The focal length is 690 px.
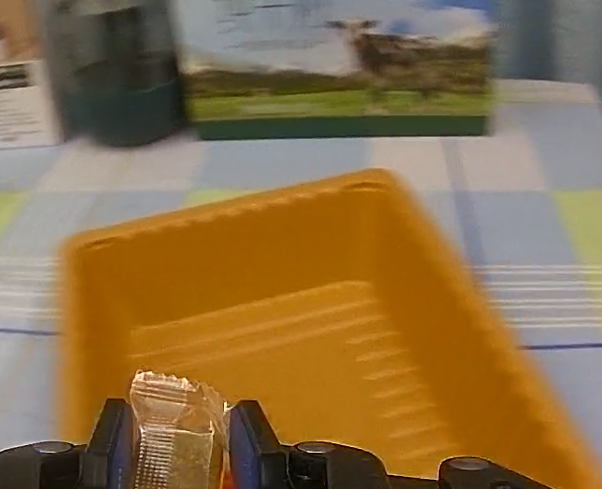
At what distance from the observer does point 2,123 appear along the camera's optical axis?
2.130 ft

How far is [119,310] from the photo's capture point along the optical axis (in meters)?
0.421

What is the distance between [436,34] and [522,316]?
10.34 inches

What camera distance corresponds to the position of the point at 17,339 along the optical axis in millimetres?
436

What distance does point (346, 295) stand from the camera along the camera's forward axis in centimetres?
44.8

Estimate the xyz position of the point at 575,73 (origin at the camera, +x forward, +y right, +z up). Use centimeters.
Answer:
(75.4, 32.4, 19.5)

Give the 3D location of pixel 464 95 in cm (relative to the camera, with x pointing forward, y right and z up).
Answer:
(59.6, 14.6, 12.9)

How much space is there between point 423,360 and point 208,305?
0.463ft

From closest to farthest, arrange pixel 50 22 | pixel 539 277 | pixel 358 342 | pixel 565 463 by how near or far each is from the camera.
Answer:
pixel 565 463 → pixel 358 342 → pixel 539 277 → pixel 50 22

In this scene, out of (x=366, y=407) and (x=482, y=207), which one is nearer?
(x=366, y=407)

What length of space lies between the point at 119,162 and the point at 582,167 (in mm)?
412

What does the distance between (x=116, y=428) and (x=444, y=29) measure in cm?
52.2

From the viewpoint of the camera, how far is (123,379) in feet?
1.252

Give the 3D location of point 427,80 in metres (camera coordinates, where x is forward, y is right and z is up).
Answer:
(0.591, 0.113, 0.141)

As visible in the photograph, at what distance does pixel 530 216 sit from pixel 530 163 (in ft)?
0.268

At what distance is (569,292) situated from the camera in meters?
0.440

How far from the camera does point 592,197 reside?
1.727 ft

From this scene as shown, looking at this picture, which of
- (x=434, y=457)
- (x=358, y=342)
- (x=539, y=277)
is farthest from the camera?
(x=539, y=277)

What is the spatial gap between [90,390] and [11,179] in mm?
363

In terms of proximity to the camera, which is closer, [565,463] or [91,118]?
[565,463]

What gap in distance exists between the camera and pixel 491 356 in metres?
0.324

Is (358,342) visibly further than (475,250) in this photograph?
No

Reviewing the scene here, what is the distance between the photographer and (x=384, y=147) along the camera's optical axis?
0.609 meters
